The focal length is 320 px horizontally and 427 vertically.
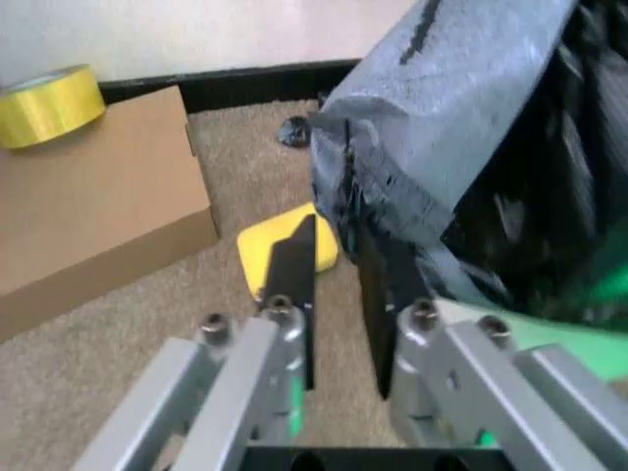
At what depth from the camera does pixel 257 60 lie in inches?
19.42

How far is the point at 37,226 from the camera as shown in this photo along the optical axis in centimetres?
34.7

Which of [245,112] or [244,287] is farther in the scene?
[245,112]

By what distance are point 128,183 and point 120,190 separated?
0.01m

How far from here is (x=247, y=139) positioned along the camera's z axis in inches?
19.87

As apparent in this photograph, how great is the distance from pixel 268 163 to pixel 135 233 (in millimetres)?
202

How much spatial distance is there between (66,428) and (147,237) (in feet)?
0.53

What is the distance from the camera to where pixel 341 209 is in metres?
0.14

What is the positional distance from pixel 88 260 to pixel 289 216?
226 mm

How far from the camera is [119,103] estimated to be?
43.4 cm

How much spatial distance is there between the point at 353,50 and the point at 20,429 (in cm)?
54.5

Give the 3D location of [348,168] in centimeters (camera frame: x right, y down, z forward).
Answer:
(1.5, -2.1, 13.0)

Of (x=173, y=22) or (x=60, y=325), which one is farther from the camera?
(x=173, y=22)

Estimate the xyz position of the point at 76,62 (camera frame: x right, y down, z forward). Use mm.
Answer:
(-332, -184, 443)

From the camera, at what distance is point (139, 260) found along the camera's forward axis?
37.3cm

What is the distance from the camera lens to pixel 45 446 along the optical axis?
307mm

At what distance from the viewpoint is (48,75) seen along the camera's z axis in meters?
0.43

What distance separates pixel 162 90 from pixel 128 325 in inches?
9.86

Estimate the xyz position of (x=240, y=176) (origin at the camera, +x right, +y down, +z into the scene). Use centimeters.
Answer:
(-10.6, -6.8, 47.5)

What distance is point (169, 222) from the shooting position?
36.5cm

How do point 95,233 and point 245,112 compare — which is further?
point 245,112
